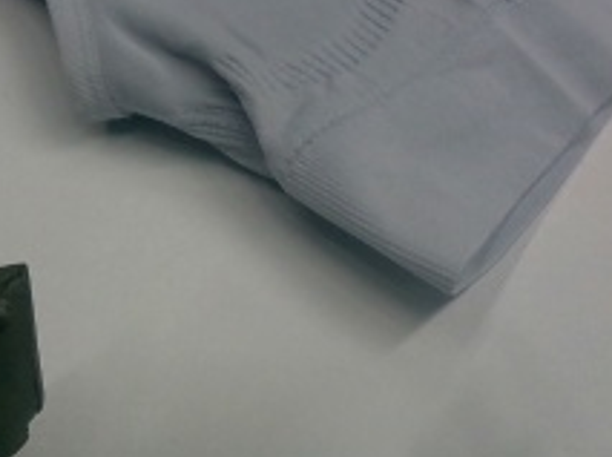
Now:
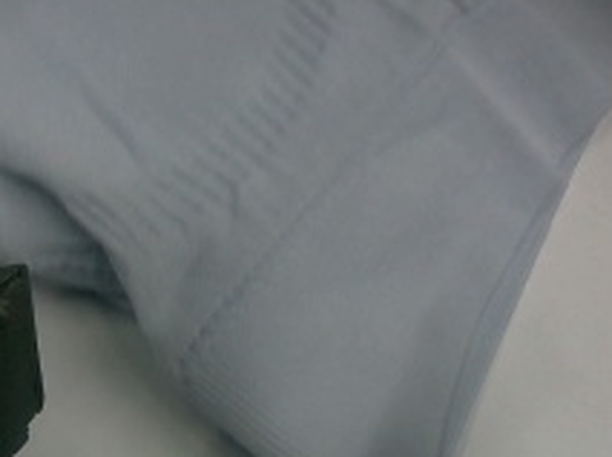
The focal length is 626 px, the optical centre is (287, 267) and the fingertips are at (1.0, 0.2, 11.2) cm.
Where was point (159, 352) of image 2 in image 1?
[271, 155]
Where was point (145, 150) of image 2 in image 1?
[267, 53]
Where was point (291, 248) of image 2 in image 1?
[371, 113]
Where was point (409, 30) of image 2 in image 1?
[462, 2]
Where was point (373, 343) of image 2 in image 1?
[431, 182]
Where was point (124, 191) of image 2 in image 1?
[254, 63]
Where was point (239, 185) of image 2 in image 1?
[333, 77]
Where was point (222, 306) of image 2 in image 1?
[320, 130]
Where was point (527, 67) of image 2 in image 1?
[560, 41]
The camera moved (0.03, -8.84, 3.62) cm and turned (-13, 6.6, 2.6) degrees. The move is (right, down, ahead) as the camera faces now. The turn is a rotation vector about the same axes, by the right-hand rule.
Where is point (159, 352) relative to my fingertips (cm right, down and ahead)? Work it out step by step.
In image 1: (271, 155)
Lens distortion: small
With the camera's turn undone = (271, 155) rotated by (13, -6.6, -2.6) degrees = (185, 0)
Disparity in y = 0 - 352 = -352 px
Pixels from centre = 0 - 267 = -267 px
Depth = (focal length * move down - pixels from centre * move ahead) / disparity = (626 * (-8.84) - (-267) * 3.62) / (-352) = (-5533.84 - (-966.54)) / (-352) = -4567.3 / (-352) = 13.0 cm
Right of the camera = (x - centre x) * depth / focal length = (159 - 287) * 13.0 / 626 = -2.7 cm
Down from the camera = (y - centre y) * depth / focal length = (352 - 267) * 13.0 / 626 = 1.8 cm
Offset = (right, down, depth) - fingertips = (-2.7, 1.8, 13.0) - (1.0, 0.2, 11.2) = (-3.7, 1.6, 1.8) cm
Is that point where the fingertips would close? no
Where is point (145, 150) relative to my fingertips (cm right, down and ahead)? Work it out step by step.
In image 1: (267, 53)
Lens distortion: small
With the camera's turn undone = (267, 53) rotated by (13, -6.6, -2.6) degrees = (173, -123)
Disparity in y = -123 - 150 = -273 px
Pixels from centre = -123 - 267 = -390 px
Depth = (focal length * move down - pixels from centre * move ahead) / disparity = (626 * (-8.84) - (-390) * 3.62) / (-273) = (-5533.84 - (-1411.8)) / (-273) = -4122.04 / (-273) = 15.1 cm
Right of the camera = (x - centre x) * depth / focal length = (145 - 287) * 15.1 / 626 = -3.4 cm
Down from the camera = (y - centre y) * depth / focal length = (150 - 267) * 15.1 / 626 = -2.8 cm
Offset = (right, down, depth) - fingertips = (-3.4, -2.8, 15.1) - (1.0, 0.2, 11.2) = (-4.4, -3.0, 3.9) cm
Is that point where the fingertips would close? no
